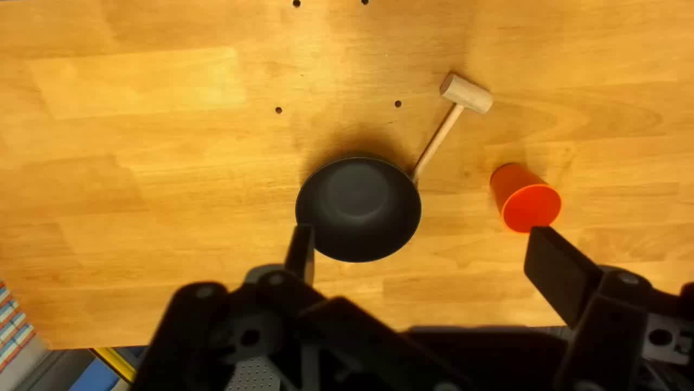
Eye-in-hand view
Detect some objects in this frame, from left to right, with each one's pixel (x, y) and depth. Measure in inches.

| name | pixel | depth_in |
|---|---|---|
| black bowl | [359, 209] | 24.1 |
| wooden mallet | [464, 94] | 19.5 |
| orange cup | [524, 201] | 22.0 |

